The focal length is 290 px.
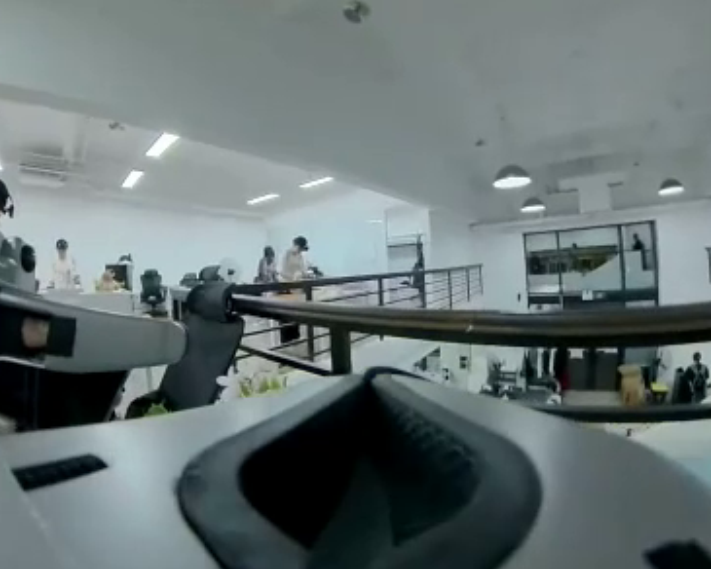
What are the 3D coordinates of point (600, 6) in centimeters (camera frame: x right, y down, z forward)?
(249.5, -267.3, 156.2)

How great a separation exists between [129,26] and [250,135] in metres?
1.361

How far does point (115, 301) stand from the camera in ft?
4.951

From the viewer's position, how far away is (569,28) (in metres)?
1.933

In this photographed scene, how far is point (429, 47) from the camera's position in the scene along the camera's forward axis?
2.477m

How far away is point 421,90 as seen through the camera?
316.0cm

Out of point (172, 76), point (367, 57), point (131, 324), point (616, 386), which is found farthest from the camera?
point (616, 386)

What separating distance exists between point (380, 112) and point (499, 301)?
18.979ft

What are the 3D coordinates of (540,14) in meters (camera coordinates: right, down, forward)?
(1.876, -2.635, 1.864)

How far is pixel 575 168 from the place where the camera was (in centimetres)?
487.9

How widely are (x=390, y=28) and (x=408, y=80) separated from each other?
81.4 centimetres

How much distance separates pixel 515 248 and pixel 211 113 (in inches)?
290.35

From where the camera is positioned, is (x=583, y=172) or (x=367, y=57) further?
(x=583, y=172)

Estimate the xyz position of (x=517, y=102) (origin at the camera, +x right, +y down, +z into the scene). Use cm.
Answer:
(228.5, -249.0, 327.5)

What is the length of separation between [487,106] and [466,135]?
0.734m

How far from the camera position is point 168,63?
65.34 inches

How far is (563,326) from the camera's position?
1.827 ft

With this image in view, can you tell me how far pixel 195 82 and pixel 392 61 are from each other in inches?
83.29

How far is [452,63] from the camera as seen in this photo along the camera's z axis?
8.805 ft

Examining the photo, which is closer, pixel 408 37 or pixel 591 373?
pixel 408 37

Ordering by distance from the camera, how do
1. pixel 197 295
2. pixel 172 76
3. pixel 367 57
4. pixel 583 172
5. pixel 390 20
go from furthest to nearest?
1. pixel 583 172
2. pixel 367 57
3. pixel 390 20
4. pixel 172 76
5. pixel 197 295

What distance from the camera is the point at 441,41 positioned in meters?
2.391

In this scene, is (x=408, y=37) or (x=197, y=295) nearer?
(x=197, y=295)
